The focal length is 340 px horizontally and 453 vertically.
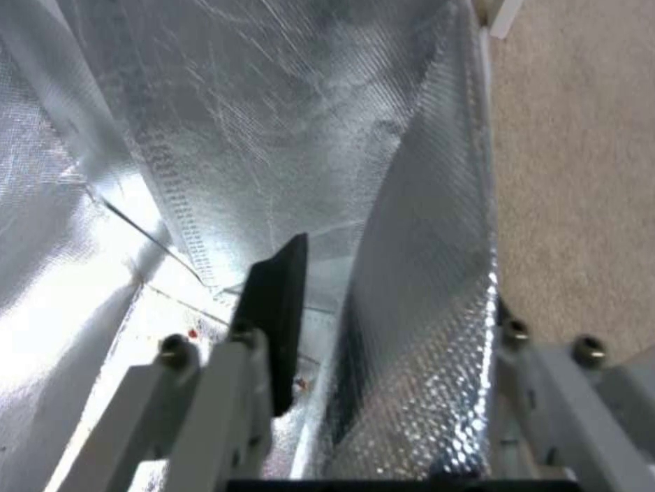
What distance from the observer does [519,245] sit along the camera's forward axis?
1.302 ft

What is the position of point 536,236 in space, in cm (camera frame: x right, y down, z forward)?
(25.4, -0.8, 40.6)

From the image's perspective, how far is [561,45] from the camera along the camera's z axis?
23.28 inches

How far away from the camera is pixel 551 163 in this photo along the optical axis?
463 mm

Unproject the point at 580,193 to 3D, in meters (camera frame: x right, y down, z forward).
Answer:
(0.338, -0.053, 0.445)

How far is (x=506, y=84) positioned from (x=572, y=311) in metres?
0.294

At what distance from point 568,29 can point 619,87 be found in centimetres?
12.5

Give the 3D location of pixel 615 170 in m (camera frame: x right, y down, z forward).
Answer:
(0.409, -0.081, 0.472)

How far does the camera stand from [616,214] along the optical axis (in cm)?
43.5

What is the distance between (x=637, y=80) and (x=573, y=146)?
8.88 inches

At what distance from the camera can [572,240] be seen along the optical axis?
409mm

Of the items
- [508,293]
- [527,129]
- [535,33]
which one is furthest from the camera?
[535,33]

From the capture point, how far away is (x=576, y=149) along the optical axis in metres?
0.482

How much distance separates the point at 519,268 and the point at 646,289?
0.157 metres

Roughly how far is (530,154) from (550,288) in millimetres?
162

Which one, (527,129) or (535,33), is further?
(535,33)

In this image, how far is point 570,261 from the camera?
0.395 meters

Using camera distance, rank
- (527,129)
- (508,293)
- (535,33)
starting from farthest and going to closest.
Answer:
(535,33)
(527,129)
(508,293)

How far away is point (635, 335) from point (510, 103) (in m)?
0.283

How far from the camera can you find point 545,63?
56.3 cm

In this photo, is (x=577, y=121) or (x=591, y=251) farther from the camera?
(x=577, y=121)

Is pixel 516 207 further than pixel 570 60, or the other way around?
pixel 570 60

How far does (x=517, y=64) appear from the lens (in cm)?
55.2
